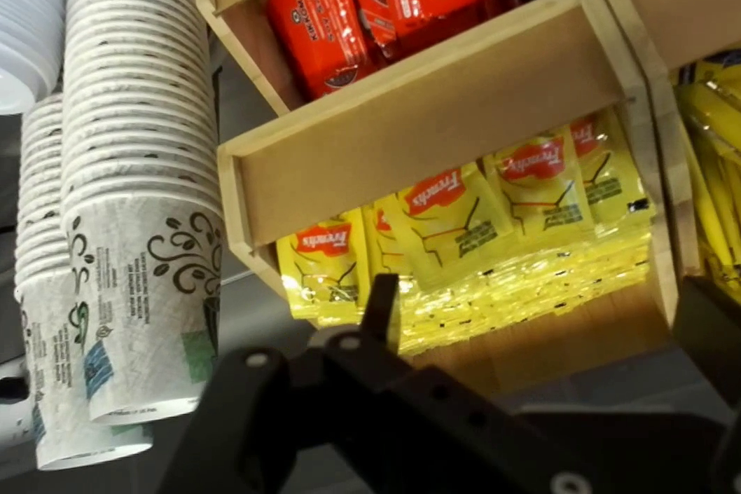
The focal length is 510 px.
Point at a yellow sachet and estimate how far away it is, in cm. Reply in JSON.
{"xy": [325, 272], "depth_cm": 22.4}
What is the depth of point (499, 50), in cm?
19.8
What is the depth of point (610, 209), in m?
0.202
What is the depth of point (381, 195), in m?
0.203
